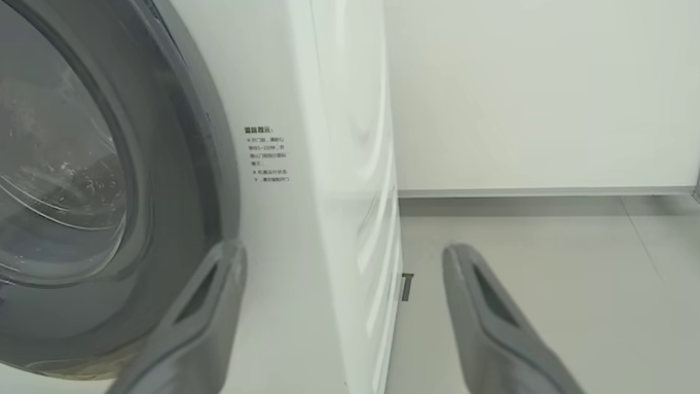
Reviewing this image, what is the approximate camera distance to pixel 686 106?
3.009 ft

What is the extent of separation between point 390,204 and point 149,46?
502mm

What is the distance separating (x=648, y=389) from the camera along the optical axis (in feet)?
2.20

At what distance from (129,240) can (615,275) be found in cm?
79.2

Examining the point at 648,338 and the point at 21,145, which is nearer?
the point at 21,145

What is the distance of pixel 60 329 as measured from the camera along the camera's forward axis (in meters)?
0.45

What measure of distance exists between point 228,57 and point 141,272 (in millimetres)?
197

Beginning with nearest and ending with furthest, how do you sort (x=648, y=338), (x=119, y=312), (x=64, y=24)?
1. (x=64, y=24)
2. (x=119, y=312)
3. (x=648, y=338)

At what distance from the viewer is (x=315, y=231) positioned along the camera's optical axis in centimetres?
39.4

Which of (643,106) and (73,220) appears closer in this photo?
(73,220)

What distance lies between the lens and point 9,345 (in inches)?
18.20

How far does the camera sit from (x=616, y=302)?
0.82m

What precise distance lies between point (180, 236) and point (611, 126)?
0.84 metres

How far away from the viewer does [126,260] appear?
41.6 cm

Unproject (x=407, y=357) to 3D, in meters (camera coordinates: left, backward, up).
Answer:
(-0.083, -0.754, -0.237)

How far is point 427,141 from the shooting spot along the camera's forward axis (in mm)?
983

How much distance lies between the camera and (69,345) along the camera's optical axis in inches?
17.77

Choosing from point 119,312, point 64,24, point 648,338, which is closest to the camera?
point 64,24

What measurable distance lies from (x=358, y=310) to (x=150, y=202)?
0.24 metres

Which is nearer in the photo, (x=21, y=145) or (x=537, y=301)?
(x=21, y=145)

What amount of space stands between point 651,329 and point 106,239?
0.75 meters

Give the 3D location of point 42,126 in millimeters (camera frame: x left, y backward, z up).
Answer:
(254, -401, 59)

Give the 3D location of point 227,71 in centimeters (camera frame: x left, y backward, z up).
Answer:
(8.4, -34.0, 8.6)
